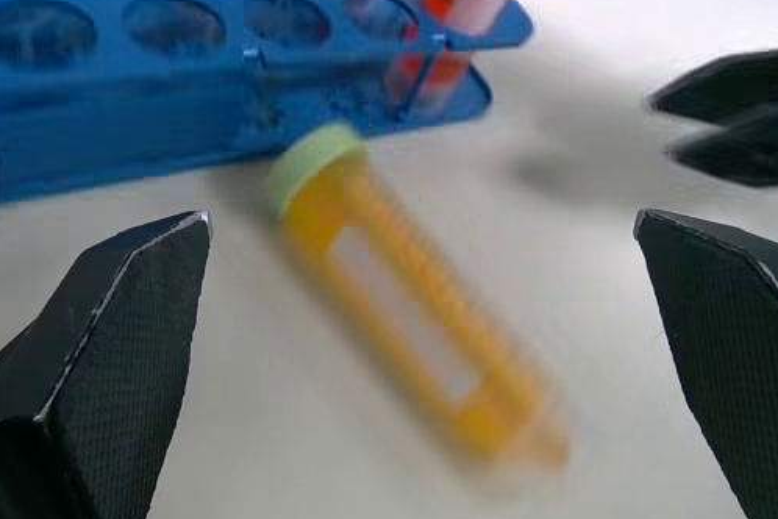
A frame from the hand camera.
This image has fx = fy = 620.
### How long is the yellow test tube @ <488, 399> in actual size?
11.5 cm

